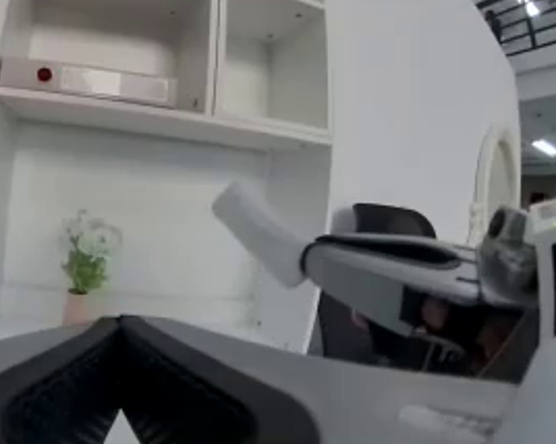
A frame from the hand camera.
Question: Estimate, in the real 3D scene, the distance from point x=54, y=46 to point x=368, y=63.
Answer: Measured in 3D, the distance from point x=54, y=46 to point x=368, y=63 is 1054 millimetres.

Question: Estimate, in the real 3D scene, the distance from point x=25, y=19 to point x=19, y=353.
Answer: Measured in 3D, the distance from point x=25, y=19 to point x=19, y=353 is 750 millimetres.

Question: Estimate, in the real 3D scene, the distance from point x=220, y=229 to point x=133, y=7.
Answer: Measured in 3D, the distance from point x=220, y=229 to point x=133, y=7 is 643 millimetres.

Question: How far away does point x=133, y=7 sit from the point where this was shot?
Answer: The depth of point x=133, y=7 is 612 millimetres.

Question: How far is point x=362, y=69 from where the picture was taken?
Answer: From where the picture was taken, point x=362, y=69 is about 1113 millimetres away.

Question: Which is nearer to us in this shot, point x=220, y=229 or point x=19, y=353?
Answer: Of point x=220, y=229 and point x=19, y=353, the one in front from the camera's view is point x=19, y=353.

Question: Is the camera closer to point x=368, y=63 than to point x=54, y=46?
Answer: no

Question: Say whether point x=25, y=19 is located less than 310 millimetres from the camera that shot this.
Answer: no

